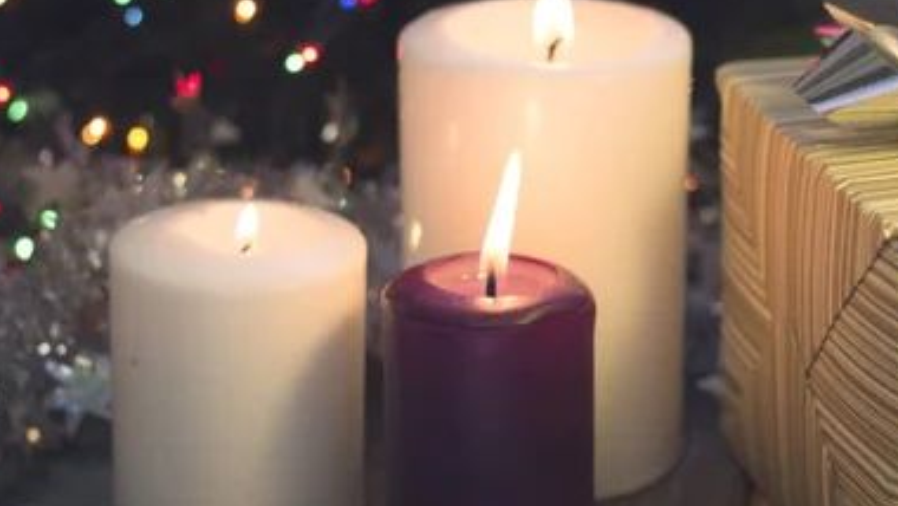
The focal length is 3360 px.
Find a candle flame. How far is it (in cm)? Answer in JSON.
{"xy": [502, 225], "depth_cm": 88.5}
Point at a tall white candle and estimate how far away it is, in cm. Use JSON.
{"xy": [570, 183], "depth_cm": 92.8}
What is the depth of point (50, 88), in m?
1.083
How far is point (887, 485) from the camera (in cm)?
84.9
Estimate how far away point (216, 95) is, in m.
1.100
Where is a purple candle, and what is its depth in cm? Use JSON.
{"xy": [487, 426], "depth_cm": 86.9}
